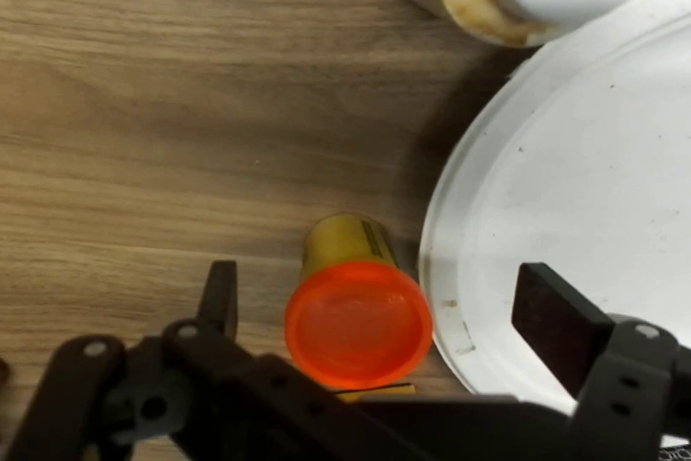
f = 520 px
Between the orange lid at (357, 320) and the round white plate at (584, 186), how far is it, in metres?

I'd say 0.111 m.

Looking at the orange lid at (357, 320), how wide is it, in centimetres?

4.9 cm

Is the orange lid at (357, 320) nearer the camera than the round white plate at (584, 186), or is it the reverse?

The nearer one is the orange lid.

